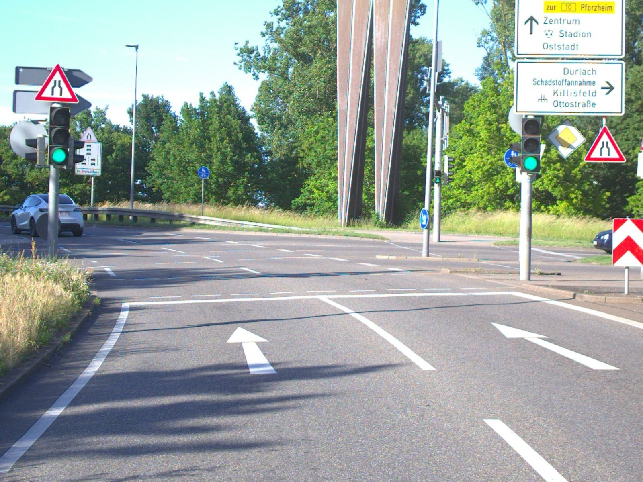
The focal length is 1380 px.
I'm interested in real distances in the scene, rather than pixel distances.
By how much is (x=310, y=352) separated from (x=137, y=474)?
677 centimetres

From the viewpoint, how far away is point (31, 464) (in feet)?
27.5

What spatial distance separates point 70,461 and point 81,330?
28.4ft

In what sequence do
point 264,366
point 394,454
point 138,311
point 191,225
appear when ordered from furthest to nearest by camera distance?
point 191,225 → point 138,311 → point 264,366 → point 394,454

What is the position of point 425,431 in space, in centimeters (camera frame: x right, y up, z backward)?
(73, -132, -958)

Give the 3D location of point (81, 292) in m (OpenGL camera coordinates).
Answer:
(-3.39, -0.72, -19.47)

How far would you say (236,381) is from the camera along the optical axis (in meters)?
12.4

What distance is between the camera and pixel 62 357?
14358mm

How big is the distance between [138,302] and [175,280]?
5.73 m

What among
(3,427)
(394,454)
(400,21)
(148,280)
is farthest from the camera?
(400,21)

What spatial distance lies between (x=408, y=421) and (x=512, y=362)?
3971 mm

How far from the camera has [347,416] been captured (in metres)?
10.4

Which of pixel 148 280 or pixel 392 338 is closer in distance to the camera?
pixel 392 338

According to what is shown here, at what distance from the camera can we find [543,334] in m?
16.6

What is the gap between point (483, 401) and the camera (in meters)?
11.0

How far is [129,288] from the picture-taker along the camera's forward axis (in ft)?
84.6

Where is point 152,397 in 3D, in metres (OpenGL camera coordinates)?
(-1.42, -1.30, -11.54)

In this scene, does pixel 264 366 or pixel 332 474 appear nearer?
pixel 332 474

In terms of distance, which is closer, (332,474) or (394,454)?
(332,474)

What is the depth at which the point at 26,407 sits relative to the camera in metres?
11.0

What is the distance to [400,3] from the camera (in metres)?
68.4

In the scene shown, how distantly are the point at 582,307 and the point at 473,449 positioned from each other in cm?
1211

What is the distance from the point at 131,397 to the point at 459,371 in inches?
129
